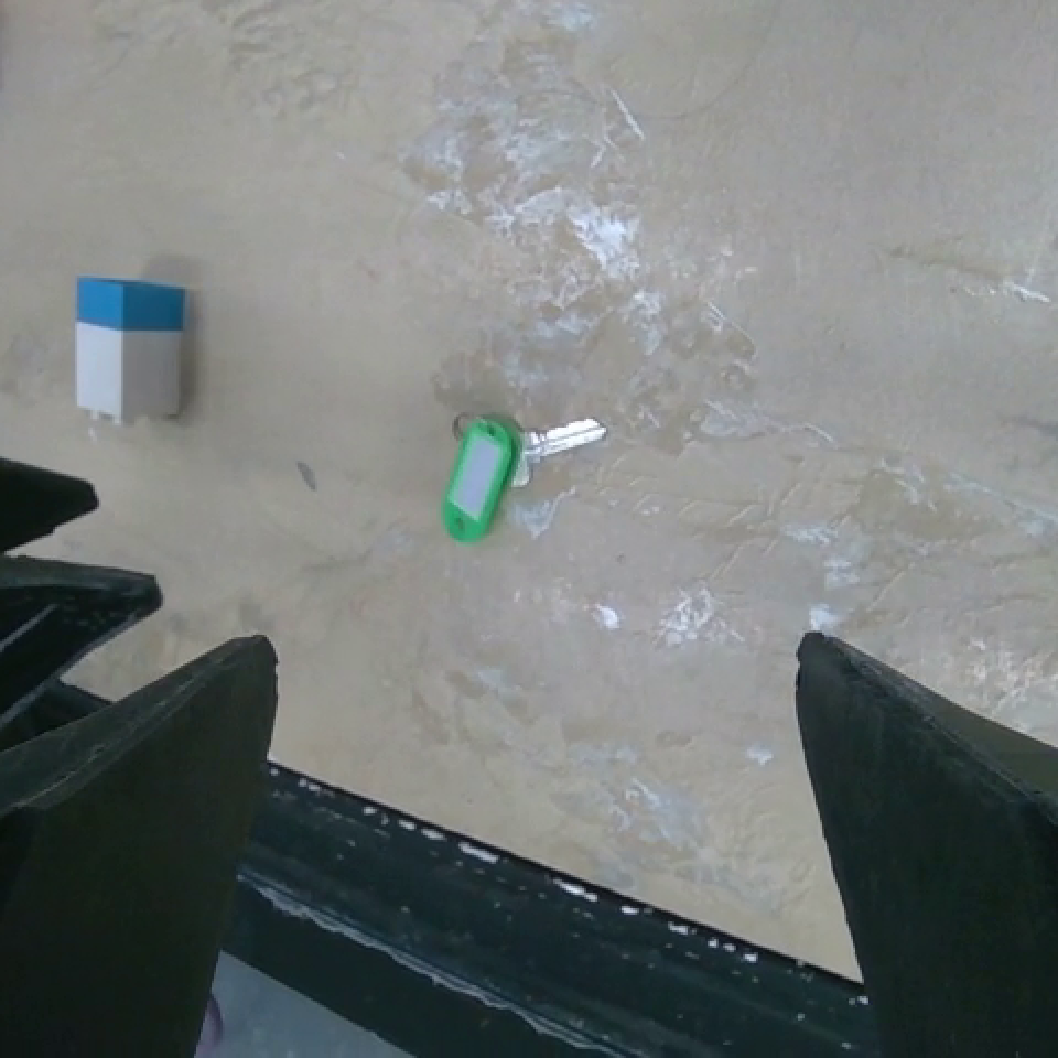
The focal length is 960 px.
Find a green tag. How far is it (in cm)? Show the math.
Location: (490, 441)
Edge pixels: (463, 542), (497, 421)
Apparent size = sqrt((497 - 463)**2 + (542 - 421)**2) = 126 px
True size ~ 4.8 cm
Distance from the camera = focal length * true size / apparent size = 960 * 4.8 / 126 = 36.6 cm
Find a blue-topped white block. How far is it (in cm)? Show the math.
Location: (126, 369)
Edge pixels: (124, 420), (132, 281)
Apparent size = sqrt((132 - 124)**2 + (420 - 281)**2) = 139 px
True size ~ 6.0 cm
Distance from the camera = focal length * true size / apparent size = 960 * 6.0 / 139 = 41.4 cm
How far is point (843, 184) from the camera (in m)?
0.282
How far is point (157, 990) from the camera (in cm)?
10.5
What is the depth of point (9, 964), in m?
0.076
